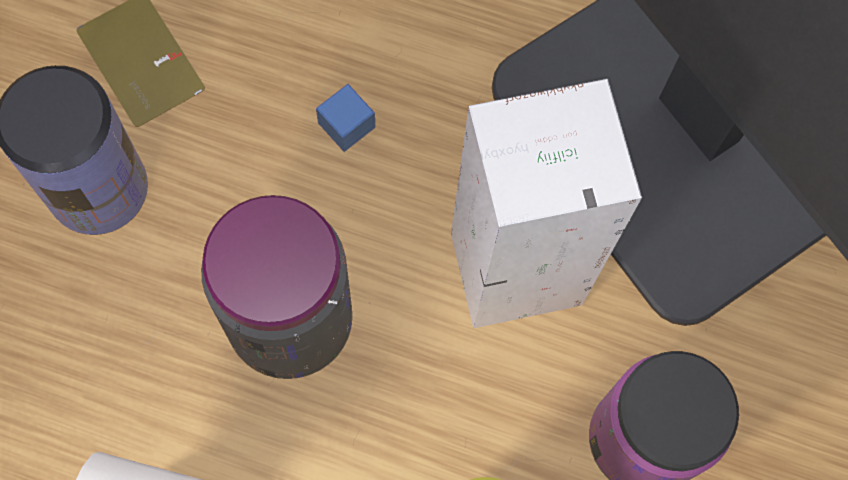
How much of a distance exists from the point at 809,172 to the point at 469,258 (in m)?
0.200

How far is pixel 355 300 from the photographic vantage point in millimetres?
820

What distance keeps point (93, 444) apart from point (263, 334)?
0.168 meters

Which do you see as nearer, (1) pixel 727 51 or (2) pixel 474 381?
(1) pixel 727 51

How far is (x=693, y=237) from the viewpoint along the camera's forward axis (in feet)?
2.715

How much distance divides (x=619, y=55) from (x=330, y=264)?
0.949 ft

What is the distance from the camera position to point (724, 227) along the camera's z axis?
830 mm

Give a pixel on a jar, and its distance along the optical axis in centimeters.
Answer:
[278, 285], 68.4 centimeters

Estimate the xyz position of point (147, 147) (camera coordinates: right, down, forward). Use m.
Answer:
(-0.183, -0.061, 0.848)

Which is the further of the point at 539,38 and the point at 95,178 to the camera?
the point at 539,38

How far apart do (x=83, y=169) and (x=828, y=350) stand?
474mm

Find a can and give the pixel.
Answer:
(72, 149)

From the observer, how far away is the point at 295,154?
2.786 ft

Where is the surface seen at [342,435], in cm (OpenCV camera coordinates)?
(-5.1, 12.1, 79.4)

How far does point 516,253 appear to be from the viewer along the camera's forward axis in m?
0.669

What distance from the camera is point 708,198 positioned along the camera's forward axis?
2.742 feet

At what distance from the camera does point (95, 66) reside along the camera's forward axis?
86.5 centimetres

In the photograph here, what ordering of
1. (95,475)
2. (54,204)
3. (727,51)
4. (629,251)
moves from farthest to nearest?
1. (629,251)
2. (54,204)
3. (727,51)
4. (95,475)

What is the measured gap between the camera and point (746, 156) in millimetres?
845
